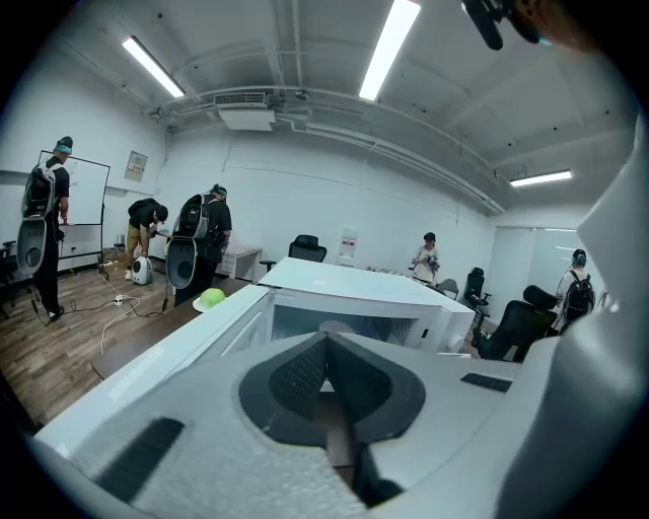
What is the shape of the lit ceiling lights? Long, narrow rectangles
What's the z-distance of point 212,162 from the camera? 2.32 m.
Point 375,145 is how far from the camera? 2.03 m.
quick q: point 286,142 farther from cam than point 444,303? Yes.
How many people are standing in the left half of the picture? Three people
Along the viewing direction, how far away is the spot @ 356,290? 0.28 m.
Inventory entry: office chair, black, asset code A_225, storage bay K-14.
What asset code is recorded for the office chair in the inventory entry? A_225
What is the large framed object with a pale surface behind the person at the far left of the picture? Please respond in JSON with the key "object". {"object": "whiteboard"}
